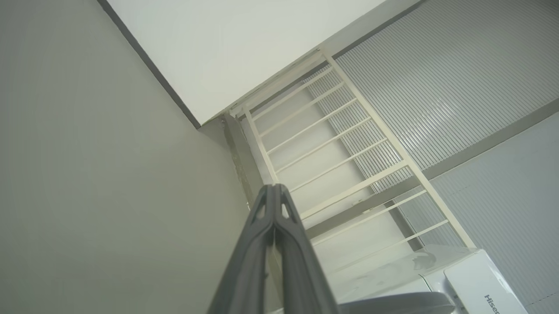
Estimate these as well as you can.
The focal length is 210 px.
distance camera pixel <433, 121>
108.0 cm
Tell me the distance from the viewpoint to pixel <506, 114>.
96.5 cm
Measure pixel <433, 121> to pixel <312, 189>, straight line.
71.8 cm
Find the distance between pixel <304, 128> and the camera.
133.5 cm
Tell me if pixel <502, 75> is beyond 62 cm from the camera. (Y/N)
Y
